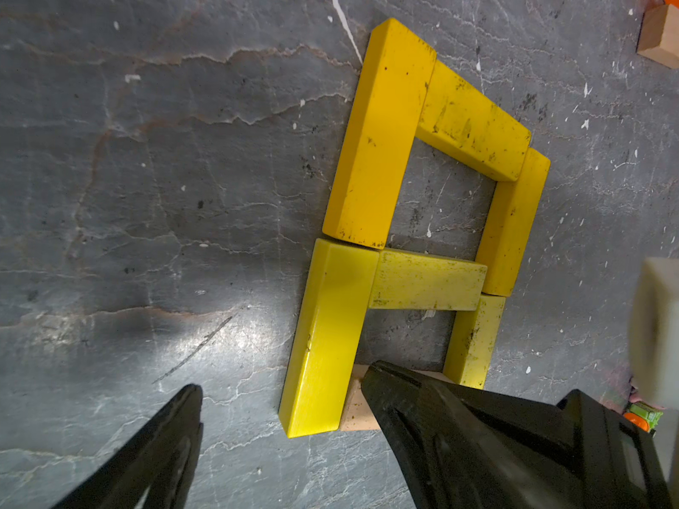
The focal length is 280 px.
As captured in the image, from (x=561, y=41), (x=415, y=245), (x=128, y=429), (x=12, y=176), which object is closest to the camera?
(x=12, y=176)

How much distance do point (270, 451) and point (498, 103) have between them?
233 mm

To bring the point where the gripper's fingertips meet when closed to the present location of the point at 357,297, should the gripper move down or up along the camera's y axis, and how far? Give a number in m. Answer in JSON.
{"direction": "up", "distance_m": 0.027}

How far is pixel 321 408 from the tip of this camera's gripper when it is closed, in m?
0.053

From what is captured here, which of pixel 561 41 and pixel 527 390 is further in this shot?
pixel 527 390

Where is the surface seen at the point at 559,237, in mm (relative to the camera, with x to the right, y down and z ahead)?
(186, -14, 264)

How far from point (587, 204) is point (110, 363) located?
1.199 ft

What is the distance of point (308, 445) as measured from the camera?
0.165 metres

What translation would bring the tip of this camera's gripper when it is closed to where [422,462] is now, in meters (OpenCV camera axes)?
(0.042, 0.031, 0.024)

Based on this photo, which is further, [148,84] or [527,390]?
[527,390]

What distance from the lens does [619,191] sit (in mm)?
307

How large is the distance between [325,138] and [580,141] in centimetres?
23.5

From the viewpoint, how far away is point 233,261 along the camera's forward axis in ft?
0.390

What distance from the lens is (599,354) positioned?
37.4 cm

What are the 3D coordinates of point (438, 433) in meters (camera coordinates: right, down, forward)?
(0.029, 0.050, 0.090)

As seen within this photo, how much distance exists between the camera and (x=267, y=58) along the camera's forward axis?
0.108 metres

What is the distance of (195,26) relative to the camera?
0.094 metres

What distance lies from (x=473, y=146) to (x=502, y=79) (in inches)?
2.29

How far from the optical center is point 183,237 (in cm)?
10.6

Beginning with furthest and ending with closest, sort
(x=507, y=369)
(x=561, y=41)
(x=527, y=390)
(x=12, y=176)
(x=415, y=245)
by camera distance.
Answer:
(x=527, y=390), (x=507, y=369), (x=561, y=41), (x=415, y=245), (x=12, y=176)

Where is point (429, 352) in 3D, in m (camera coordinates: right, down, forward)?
(0.060, 0.062, 0.204)

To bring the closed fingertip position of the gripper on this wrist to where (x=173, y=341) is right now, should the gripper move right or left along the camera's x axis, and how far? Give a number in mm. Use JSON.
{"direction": "left", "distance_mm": 59}

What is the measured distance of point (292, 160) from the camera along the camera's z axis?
4.83 inches

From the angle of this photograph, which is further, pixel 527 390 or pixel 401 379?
pixel 527 390

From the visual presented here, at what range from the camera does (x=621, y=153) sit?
291 mm

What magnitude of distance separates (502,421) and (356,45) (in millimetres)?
148

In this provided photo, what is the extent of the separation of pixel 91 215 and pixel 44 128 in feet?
0.090
